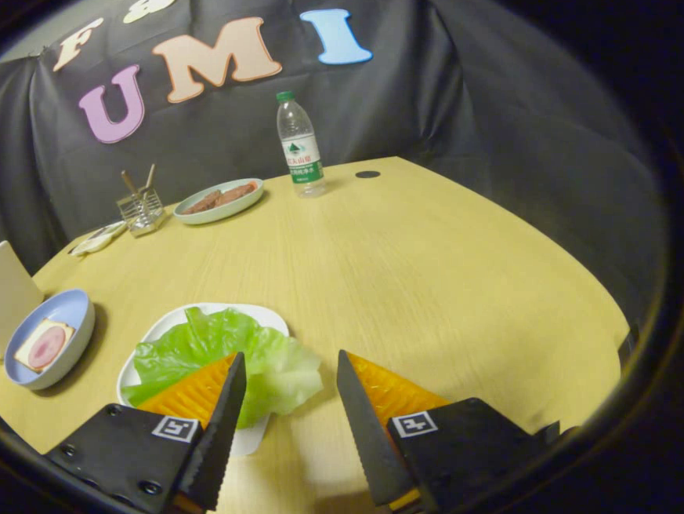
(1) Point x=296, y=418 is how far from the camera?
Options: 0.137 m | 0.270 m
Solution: 0.137 m
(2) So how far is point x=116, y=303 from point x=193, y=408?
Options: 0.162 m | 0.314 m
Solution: 0.314 m
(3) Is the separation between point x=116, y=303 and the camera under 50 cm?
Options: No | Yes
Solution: Yes
